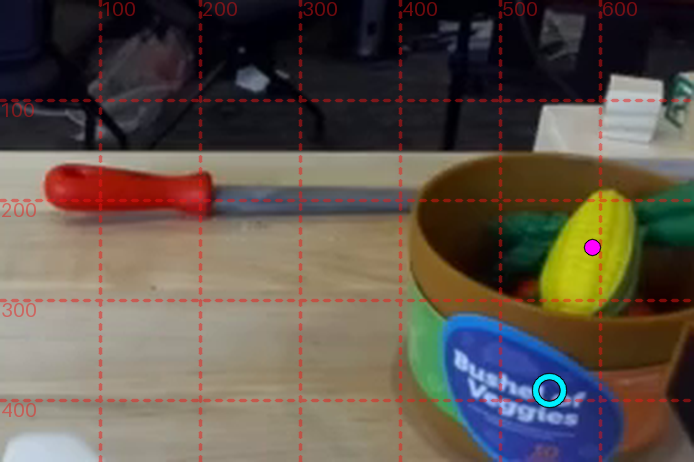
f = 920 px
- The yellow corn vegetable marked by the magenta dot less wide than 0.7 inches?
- no
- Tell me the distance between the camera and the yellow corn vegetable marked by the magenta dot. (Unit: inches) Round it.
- I'd estimate 14 inches.
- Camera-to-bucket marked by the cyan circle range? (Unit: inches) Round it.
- Looks like 14 inches.
